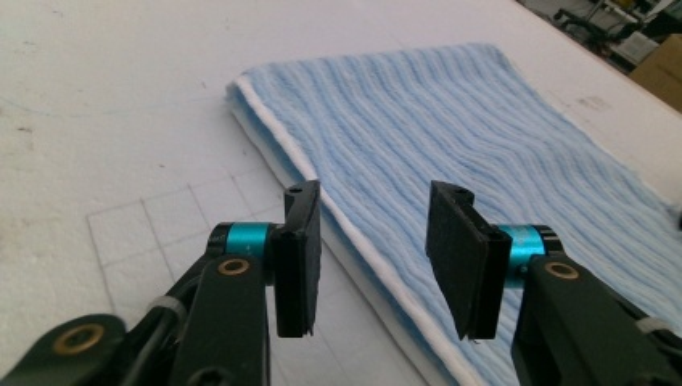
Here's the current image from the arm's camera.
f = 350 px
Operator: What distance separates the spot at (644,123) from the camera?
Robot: 0.39 m
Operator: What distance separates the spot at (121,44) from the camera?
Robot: 0.20 m
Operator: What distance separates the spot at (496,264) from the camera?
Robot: 0.07 m
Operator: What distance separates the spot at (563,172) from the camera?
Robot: 0.25 m
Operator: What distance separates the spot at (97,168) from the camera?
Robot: 0.15 m
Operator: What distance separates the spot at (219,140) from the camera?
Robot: 0.18 m
